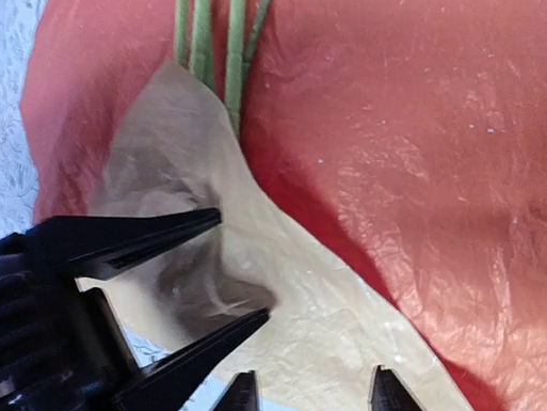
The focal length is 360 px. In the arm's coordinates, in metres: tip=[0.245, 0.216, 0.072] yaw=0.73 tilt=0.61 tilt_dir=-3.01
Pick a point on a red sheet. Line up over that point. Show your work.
Red sheet: pixel (447, 112)
Spot straight below the gripper: (383, 313)
Error right in the image ≈ 0.024 m
Error up in the image ≈ 0.079 m
Image right, in the arm's axes = (cos(yaw), sin(yaw)) = (cos(0.73), sin(0.73)) = (0.745, 0.667)
Image up, in the arm's axes = (-sin(yaw), cos(yaw)) = (-0.667, 0.745)
Move = error right * image right + error up * image up = 0.024 * (0.745, 0.667) + 0.079 * (-0.667, 0.745) = (-0.035, 0.075) m
Target = tip + move = (0.245, 0.216) + (-0.035, 0.075) = (0.210, 0.291) m
Length of the move = sqrt((-0.035)^2 + 0.075^2) = 0.083 m
Lined up to begin with (within 0.02 m)? 0.083 >= 0.02, so no
